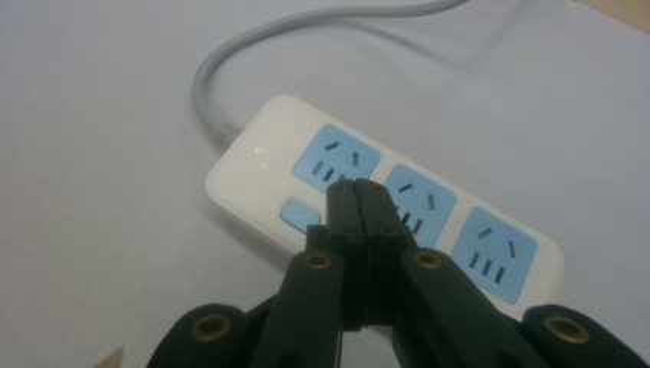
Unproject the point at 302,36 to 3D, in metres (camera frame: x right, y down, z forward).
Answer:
(-0.015, -0.104, 0.234)

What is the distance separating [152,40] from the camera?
0.739ft

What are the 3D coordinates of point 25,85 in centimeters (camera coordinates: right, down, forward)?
(-18.8, -6.2, 20.8)

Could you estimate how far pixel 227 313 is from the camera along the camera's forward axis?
6.0 centimetres

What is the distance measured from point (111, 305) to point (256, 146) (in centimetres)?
10.8

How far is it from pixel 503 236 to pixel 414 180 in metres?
0.049

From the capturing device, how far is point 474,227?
0.515 ft

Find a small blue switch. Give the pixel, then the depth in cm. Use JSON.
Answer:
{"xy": [301, 213], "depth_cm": 15.6}

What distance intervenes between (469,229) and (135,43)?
0.238 meters

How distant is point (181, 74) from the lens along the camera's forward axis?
0.217 m

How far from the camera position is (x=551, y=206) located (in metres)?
0.197

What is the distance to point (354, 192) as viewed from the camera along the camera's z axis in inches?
4.54

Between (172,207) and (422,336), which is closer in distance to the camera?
(422,336)

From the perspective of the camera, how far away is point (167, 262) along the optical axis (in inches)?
6.83

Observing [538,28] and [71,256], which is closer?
[71,256]

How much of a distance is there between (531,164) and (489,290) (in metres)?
0.100

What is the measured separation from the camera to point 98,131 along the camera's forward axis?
19.9 centimetres

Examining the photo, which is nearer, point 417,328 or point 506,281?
point 417,328
